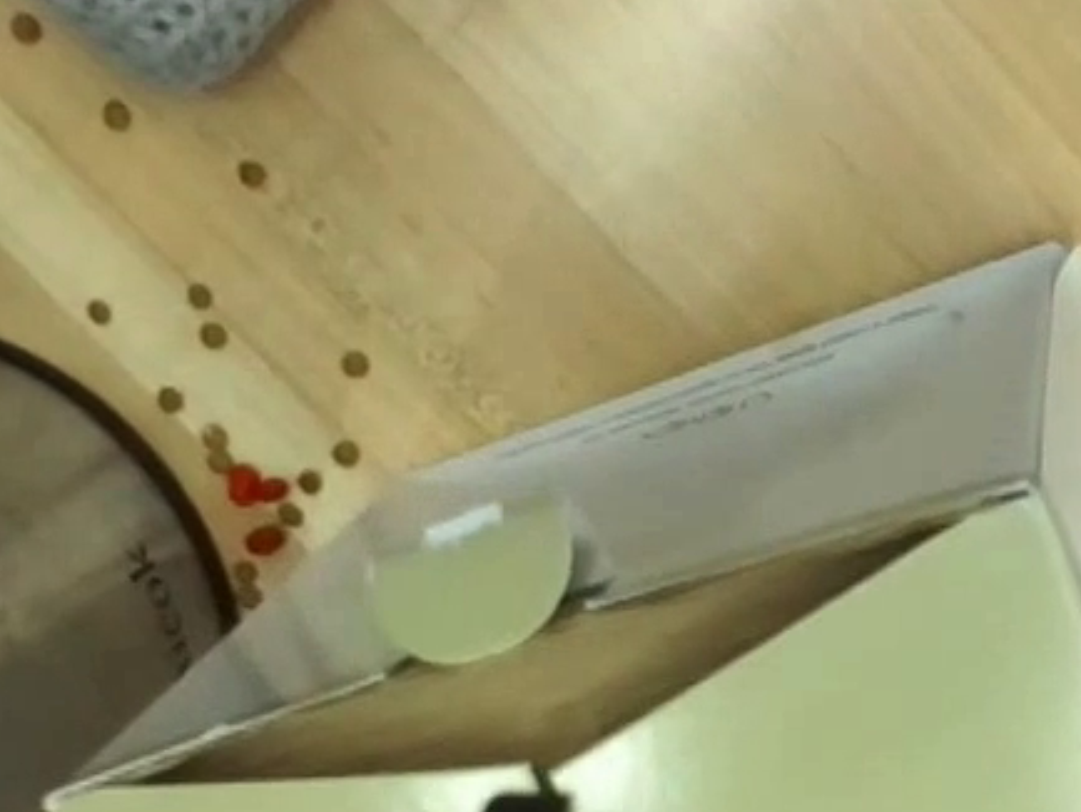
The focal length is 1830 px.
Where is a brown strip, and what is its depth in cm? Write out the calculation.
Pixel: (616, 661)
Edge pixels: (537, 640), (576, 755)
Span in pixels = √((576 − 537)² + (755 − 640)²) = 121 px
Actual span ≈ 1.7 cm
Distance from the camera = focal length × actual span / span in pixels = 1830 × 1.7 / 121 = 25.7 cm
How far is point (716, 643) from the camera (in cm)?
24.0
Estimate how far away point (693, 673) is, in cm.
24.1
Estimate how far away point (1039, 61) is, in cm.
34.6
